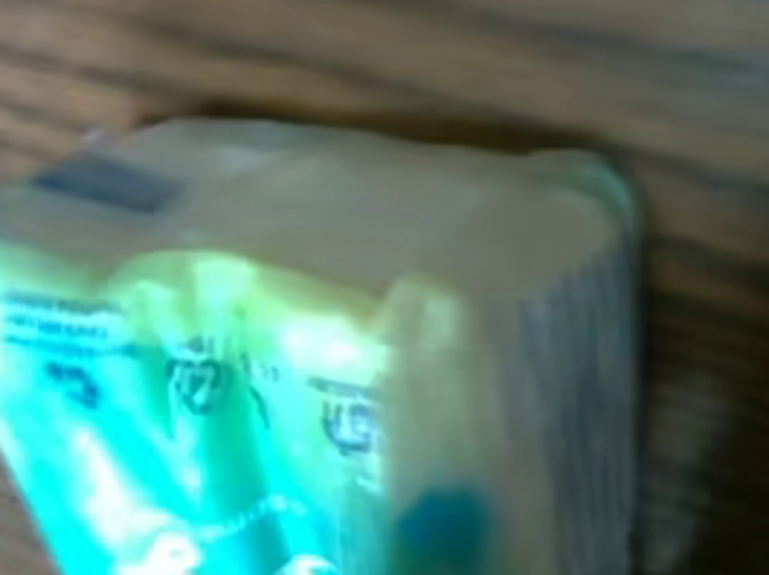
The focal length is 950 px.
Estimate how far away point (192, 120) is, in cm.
8.5
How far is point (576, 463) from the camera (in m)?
0.072
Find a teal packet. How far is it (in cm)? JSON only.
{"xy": [288, 320], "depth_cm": 6.0}
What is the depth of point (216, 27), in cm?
8.0
